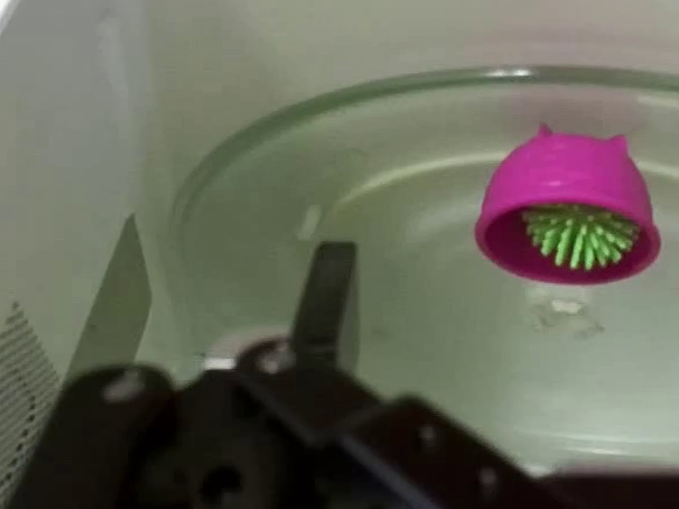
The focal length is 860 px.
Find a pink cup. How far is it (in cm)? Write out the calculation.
Position in the image: (564, 168)
Opposite edges: (485, 195), (653, 218)
Size in the image = √((653 - 485)² + (218 - 195)²) = 170 px
Real size ≈ 5.4 cm
Distance = focal length × real size / size in the image = 860 × 5.4 / 170 = 27.3 cm
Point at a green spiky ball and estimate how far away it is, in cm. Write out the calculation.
Position in the image: (585, 235)
Opposite edges: (530, 237), (637, 237)
Size in the image = 637 - 530 = 107 px
Real size ≈ 3.6 cm
Distance = focal length × real size / size in the image = 860 × 3.6 / 107 = 28.9 cm
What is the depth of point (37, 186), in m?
0.250
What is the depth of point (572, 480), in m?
0.092
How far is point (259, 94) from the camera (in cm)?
32.0
